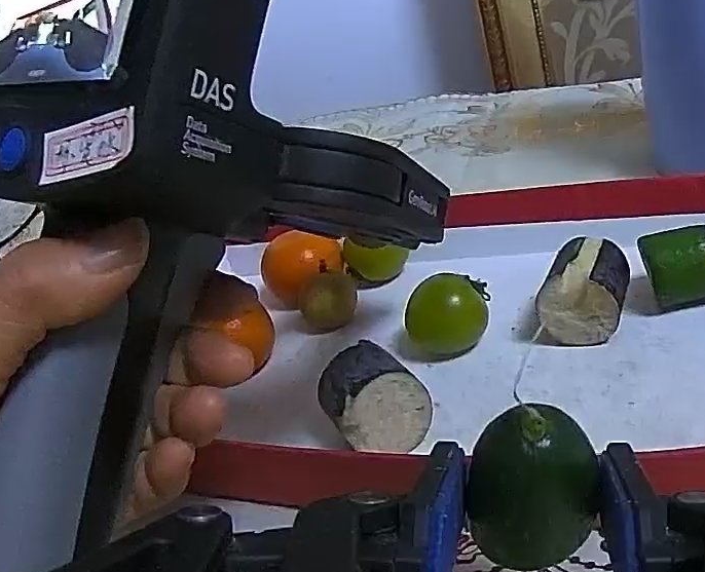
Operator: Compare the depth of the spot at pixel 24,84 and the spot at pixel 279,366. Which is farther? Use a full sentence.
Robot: Between the spot at pixel 24,84 and the spot at pixel 279,366, the more distant from the lens is the spot at pixel 279,366.
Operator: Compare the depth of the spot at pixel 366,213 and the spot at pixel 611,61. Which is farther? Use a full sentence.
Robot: Between the spot at pixel 366,213 and the spot at pixel 611,61, the more distant from the lens is the spot at pixel 611,61.
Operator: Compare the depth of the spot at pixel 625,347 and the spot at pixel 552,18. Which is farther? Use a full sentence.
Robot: Between the spot at pixel 625,347 and the spot at pixel 552,18, the more distant from the lens is the spot at pixel 552,18.
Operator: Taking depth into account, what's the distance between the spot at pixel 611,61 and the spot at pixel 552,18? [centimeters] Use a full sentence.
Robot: The straight-line distance between the spot at pixel 611,61 and the spot at pixel 552,18 is 9.3 centimeters.
